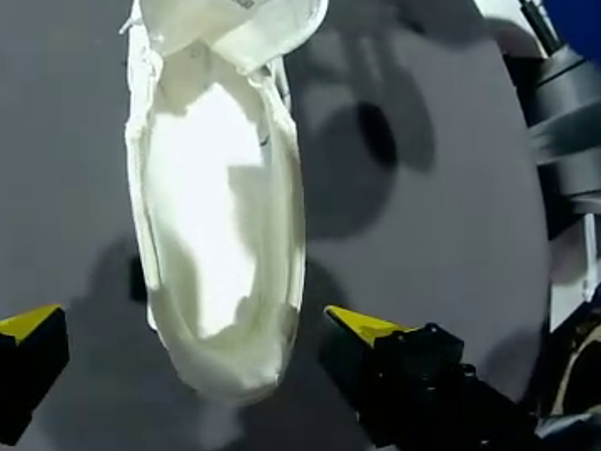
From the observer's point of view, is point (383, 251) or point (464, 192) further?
point (464, 192)

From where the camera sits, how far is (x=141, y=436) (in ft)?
0.717

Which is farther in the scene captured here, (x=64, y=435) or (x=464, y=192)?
(x=464, y=192)

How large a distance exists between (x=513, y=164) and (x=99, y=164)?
0.386m

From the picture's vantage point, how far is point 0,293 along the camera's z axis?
0.191 metres

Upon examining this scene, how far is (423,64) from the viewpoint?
29.4cm

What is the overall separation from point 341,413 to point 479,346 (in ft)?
0.495

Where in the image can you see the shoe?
[214,189]

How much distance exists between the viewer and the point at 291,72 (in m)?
0.258

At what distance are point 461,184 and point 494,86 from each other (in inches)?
5.14

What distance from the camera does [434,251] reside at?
0.288 m

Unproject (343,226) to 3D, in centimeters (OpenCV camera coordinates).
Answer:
(3.2, 0.1, 26.4)

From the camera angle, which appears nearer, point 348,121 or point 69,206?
point 69,206

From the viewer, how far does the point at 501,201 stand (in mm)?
314

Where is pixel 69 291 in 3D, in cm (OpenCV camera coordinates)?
(-15.9, 5.2, 20.8)

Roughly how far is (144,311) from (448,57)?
0.352 m

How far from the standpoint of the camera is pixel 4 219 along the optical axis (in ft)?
0.634

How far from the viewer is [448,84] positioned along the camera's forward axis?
0.302 meters
